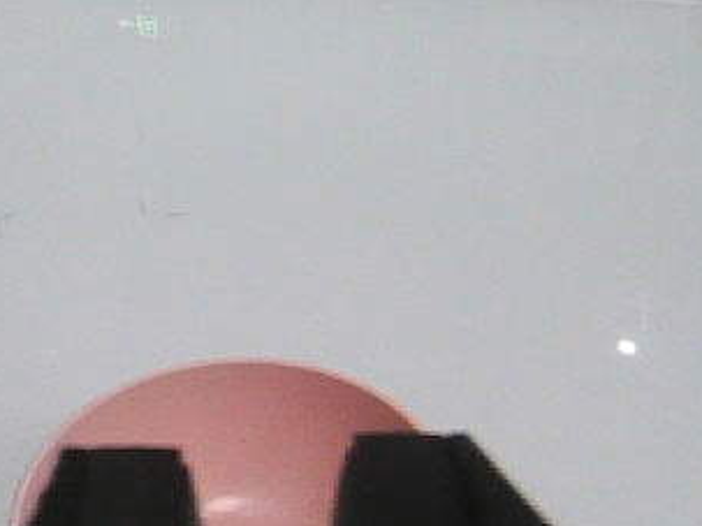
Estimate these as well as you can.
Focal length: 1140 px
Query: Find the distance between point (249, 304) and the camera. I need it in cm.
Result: 53.7 centimeters.
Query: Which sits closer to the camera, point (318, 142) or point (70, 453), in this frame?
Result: Point (70, 453).
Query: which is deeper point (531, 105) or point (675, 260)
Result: Point (531, 105).
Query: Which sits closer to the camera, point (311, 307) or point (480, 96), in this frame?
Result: Point (311, 307).
